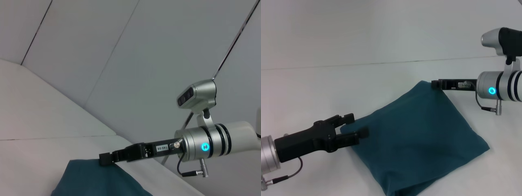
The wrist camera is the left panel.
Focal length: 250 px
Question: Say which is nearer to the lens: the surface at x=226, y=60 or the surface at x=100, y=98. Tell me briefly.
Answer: The surface at x=226, y=60, it seems.

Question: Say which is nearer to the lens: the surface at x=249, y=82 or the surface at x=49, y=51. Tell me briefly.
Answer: The surface at x=249, y=82, it seems.

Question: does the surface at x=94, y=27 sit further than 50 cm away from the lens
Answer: yep

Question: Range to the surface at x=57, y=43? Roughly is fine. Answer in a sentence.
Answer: Its depth is about 109 cm.

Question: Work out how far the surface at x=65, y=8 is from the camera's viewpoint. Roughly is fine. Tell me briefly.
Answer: Estimated at 108 cm.

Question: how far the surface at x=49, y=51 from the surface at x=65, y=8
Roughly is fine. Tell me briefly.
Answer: Estimated: 20 cm.

